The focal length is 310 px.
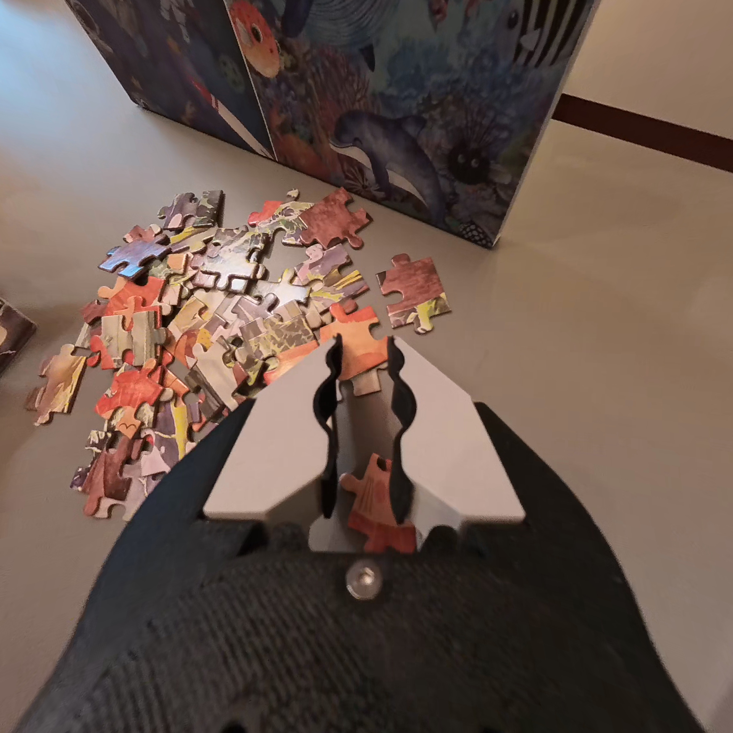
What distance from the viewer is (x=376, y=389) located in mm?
153

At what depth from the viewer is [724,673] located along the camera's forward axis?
0.353ft

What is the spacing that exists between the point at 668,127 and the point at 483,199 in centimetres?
12.6

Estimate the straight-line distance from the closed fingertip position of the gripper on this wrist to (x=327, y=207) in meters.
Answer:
0.091

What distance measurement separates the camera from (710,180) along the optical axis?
0.517 ft

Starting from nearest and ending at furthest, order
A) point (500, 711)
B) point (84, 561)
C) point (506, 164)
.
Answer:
1. point (500, 711)
2. point (506, 164)
3. point (84, 561)

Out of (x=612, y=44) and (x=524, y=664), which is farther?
(x=612, y=44)

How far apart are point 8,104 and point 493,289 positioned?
1.450ft

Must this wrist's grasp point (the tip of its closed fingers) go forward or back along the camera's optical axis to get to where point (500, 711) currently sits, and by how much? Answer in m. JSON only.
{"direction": "back", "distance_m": 0.115}

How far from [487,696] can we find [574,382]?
0.441 feet

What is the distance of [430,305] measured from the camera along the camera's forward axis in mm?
161

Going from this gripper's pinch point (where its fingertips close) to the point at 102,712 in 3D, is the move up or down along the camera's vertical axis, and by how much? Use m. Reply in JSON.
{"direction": "down", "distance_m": 0.057}

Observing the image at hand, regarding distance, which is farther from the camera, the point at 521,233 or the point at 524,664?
the point at 521,233

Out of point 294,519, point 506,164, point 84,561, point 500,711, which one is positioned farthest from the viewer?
point 84,561

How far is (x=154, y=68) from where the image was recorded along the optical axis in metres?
0.198

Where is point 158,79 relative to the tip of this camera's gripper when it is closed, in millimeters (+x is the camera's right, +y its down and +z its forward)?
(-138, -175, 51)

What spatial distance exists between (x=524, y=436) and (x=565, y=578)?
0.092m

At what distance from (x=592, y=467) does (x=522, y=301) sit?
0.082 metres

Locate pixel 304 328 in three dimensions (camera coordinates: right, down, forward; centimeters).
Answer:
(-3.3, -2.0, 16.4)

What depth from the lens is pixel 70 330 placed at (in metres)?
0.193

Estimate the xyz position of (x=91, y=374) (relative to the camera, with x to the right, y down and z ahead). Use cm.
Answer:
(-16.3, 0.5, 18.2)

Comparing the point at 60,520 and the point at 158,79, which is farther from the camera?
the point at 158,79

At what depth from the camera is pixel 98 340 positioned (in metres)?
0.179

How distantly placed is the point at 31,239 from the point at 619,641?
0.354 m

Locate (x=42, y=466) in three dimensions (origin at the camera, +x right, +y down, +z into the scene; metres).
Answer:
(-0.179, 0.055, 0.170)

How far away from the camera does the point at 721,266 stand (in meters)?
0.145

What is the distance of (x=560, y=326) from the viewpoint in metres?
0.149
